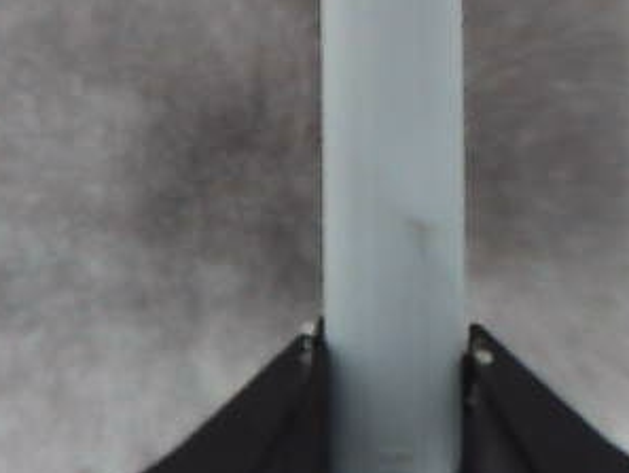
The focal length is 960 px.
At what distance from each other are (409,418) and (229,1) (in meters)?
0.090

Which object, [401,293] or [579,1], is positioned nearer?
[401,293]

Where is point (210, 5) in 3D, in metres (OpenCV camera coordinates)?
(-0.019, -0.042, 0.175)

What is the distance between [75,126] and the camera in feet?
0.573

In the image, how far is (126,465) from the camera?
6.78 inches

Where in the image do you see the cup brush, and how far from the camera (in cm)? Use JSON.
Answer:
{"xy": [392, 145], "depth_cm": 11.5}

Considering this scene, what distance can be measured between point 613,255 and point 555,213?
0.013 m

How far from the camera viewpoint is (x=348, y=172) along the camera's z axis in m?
0.117

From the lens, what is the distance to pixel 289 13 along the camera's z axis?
0.572 feet

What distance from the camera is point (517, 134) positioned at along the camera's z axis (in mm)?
173

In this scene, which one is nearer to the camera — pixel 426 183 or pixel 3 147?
pixel 426 183

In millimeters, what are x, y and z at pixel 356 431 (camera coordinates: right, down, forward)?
(5, 24, 120)

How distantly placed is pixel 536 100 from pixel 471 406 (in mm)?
75

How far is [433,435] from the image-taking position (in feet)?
0.390

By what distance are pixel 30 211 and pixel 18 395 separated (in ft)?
0.104

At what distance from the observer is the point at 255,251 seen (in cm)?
17.3

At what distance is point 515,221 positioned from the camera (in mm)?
172

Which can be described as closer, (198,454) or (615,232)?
(198,454)
